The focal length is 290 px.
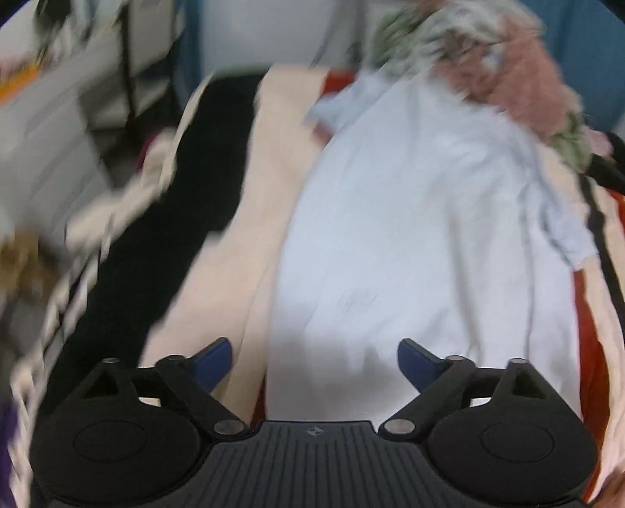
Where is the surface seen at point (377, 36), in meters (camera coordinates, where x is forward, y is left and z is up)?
(0.964, -0.264, 1.035)

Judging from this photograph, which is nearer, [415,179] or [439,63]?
[415,179]

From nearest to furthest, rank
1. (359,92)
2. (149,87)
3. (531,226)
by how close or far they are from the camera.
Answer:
(531,226)
(359,92)
(149,87)

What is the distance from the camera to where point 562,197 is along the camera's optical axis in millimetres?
287

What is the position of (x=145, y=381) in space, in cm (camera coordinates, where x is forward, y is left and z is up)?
(7.8, 5.5, -3.6)

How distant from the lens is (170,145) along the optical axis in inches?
8.95

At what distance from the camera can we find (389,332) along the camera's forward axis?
176 mm

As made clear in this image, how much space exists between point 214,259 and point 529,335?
0.782ft

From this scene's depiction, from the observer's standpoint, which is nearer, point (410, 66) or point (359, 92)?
point (359, 92)

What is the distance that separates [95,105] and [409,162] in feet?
3.900

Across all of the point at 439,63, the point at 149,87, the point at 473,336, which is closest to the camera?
the point at 473,336

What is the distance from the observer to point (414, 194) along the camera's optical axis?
247mm

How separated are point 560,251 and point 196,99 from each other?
42.5 centimetres

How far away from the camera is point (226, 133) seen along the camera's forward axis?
24.2 cm

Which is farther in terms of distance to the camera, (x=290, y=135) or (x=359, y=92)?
(x=359, y=92)

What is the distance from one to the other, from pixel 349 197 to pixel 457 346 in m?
0.139

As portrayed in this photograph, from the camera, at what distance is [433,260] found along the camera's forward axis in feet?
0.698

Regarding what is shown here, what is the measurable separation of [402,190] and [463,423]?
0.733ft

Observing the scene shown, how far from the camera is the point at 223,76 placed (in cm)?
29.5

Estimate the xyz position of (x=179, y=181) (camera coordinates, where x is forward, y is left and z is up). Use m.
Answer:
(0.205, 0.109, 0.070)

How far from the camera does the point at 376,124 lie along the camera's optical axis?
0.977ft

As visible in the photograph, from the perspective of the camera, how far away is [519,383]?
74 mm

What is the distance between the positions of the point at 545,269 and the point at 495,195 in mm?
96
